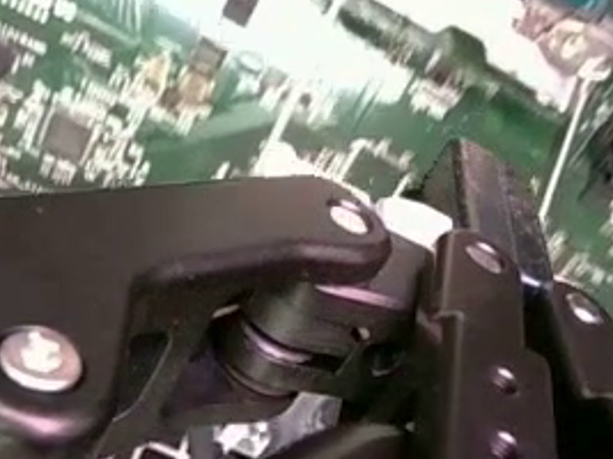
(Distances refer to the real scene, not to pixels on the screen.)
<question>How far do you reckon pixel (99, 166) is from pixel (184, 51)?</question>
<answer>0.04 meters.</answer>
<question>How far do you reckon pixel (246, 191) is from pixel (19, 255)?</question>
<answer>0.03 meters.</answer>
<question>How far do you reckon pixel (148, 33) is from pixel (97, 421)?</question>
<answer>0.17 meters.</answer>
<question>Out of pixel (439, 74) and pixel (246, 191), which one is the farther away?</question>
<answer>Pixel (439, 74).</answer>
<question>I want to know how far pixel (148, 33) is from the camera.</question>
<answer>0.23 meters.</answer>
<question>How far off is pixel (99, 166) from whoever took this picture?</question>
<answer>0.25 meters.</answer>
